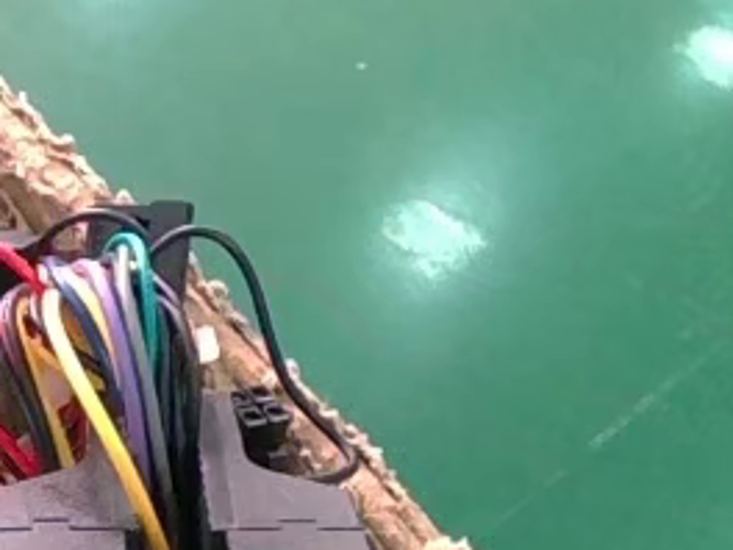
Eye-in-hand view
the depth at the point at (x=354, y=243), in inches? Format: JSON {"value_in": 60.9}
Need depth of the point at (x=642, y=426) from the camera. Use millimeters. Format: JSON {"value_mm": 1459}
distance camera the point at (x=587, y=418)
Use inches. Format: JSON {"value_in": 57.1}
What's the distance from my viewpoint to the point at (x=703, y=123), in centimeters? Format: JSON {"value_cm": 181.4}
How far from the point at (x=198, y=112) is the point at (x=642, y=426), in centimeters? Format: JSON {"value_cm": 68.1}
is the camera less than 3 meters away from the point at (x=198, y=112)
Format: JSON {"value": true}
